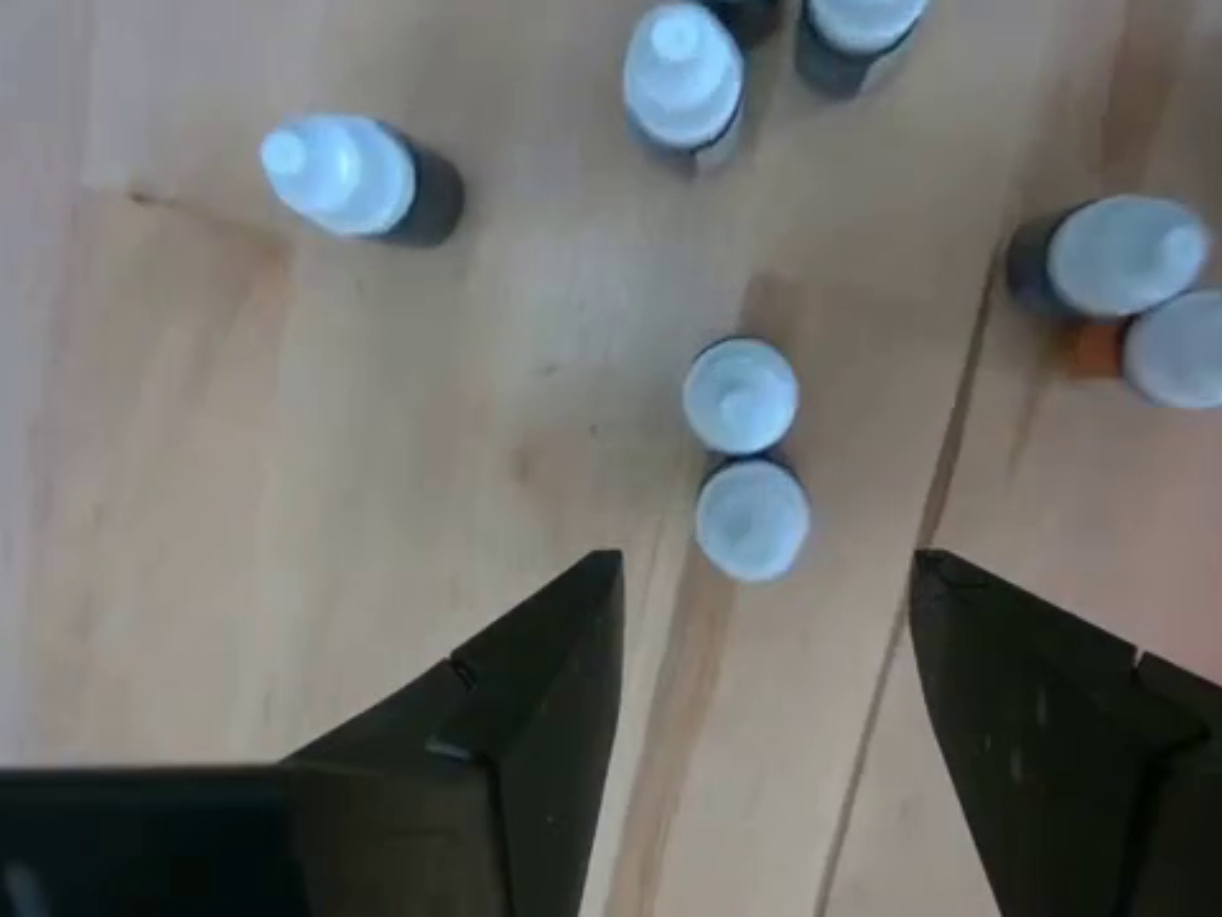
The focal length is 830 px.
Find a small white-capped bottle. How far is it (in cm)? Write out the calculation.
Location: (1210, 347)
Endpoints: (1213, 291), (1213, 406)
Apparent size = 406 - 291 = 115 px
Physical size ≈ 1.7 cm
Distance from the camera = focal length * physical size / apparent size = 830 * 1.7 / 115 = 12.3 cm
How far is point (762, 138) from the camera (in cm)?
15.3
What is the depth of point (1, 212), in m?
0.161
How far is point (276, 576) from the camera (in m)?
0.170
